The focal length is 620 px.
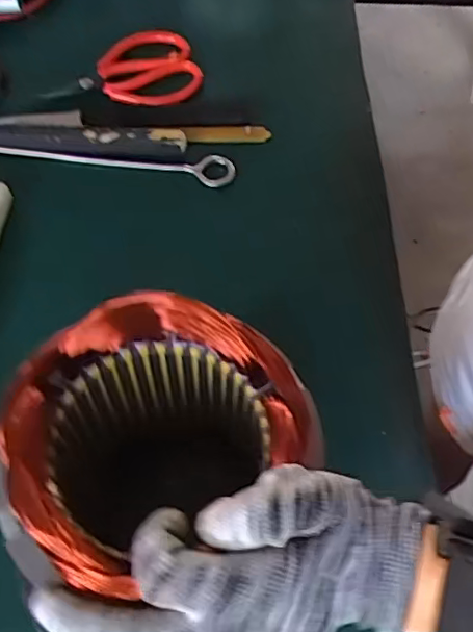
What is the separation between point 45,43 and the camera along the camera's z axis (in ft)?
2.106

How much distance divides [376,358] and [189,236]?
25.1 centimetres

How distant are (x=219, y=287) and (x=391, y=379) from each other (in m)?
0.224

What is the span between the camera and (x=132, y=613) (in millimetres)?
247

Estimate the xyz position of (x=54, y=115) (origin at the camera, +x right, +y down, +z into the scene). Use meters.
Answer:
(-0.162, -0.179, 0.560)

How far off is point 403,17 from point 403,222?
0.502 metres

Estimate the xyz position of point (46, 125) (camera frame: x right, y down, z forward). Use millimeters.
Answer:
(-167, -167, 554)

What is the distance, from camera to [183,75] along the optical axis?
0.594 metres

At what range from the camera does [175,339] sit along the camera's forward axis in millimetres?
324

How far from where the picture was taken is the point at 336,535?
0.829 ft

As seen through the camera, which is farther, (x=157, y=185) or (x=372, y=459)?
(x=372, y=459)

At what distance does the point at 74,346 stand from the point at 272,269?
0.328 metres

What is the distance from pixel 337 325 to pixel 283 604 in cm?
43.2

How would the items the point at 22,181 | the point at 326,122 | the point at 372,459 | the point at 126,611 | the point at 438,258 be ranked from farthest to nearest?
1. the point at 438,258
2. the point at 372,459
3. the point at 326,122
4. the point at 22,181
5. the point at 126,611

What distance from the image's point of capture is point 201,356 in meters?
0.328

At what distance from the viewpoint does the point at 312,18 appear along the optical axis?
67.6 cm

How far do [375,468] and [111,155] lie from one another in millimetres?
445

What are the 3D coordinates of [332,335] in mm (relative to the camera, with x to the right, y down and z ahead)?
(101, 21, 658)

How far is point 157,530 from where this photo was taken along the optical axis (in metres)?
0.249

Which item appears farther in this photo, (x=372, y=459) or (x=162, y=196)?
(x=372, y=459)

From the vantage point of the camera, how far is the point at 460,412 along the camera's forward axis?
0.568m

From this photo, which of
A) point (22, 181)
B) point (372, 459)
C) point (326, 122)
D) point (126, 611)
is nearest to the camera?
point (126, 611)
